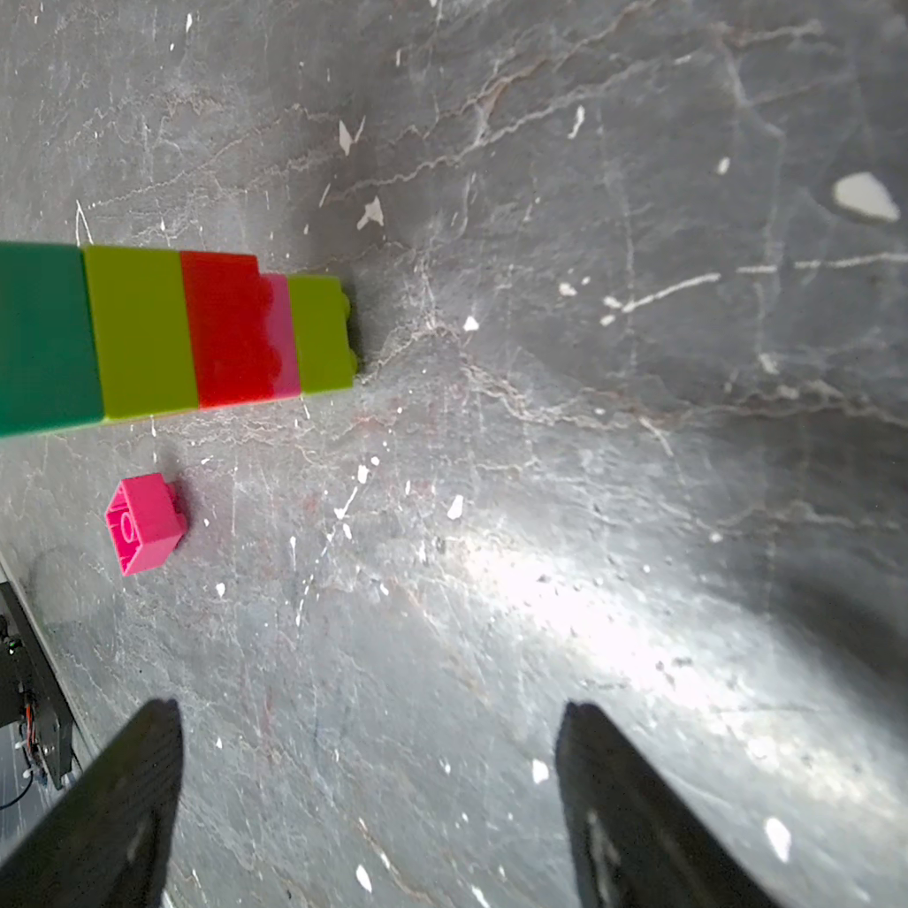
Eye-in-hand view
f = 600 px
Q: Pulling a blind down over this picture from the top, which disappears first: the green block at (22, 282) or the small square magenta plastic brick at (146, 522)?
A: the green block
Q: If this photo were flipped upside down, would the small square magenta plastic brick at (146, 522) appear above the green block at (22, 282)?
A: yes
Q: If a tool sits on the right side of the small square magenta plastic brick at (146, 522) in the camera's view and pushes it sideways, will the small square magenta plastic brick at (146, 522) move away from the gripper?
A: yes
